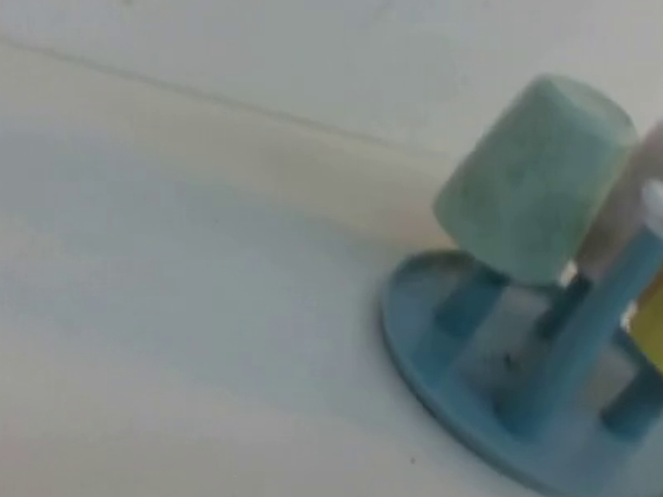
[INFO] viewer distance to the spot at pixel x=311, y=295: 494 millimetres
[INFO] viewer distance to the cup near x=535, y=178: 462 millimetres
[INFO] viewer distance to the spot at pixel x=657, y=135: 496 millimetres
[INFO] viewer distance to the spot at pixel x=658, y=63: 696 millimetres
[INFO] viewer distance to the spot at pixel x=319, y=395: 438 millimetres
[INFO] viewer distance to the spot at pixel x=241, y=341: 442 millimetres
